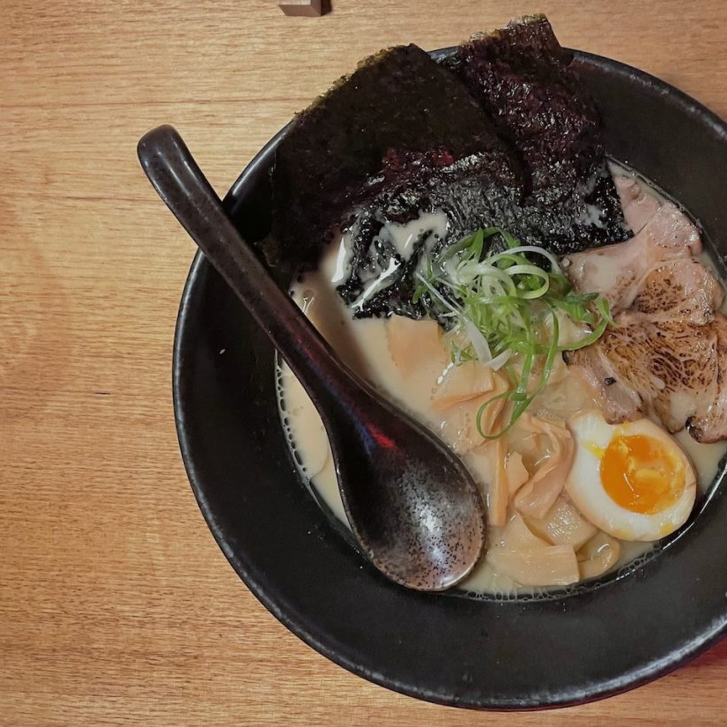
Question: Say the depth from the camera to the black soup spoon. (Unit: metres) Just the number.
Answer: 0.357

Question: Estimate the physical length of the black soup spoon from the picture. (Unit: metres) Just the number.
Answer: 0.181

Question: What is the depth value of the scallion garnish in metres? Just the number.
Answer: 0.369

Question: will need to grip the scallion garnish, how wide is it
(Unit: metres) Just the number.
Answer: 0.054

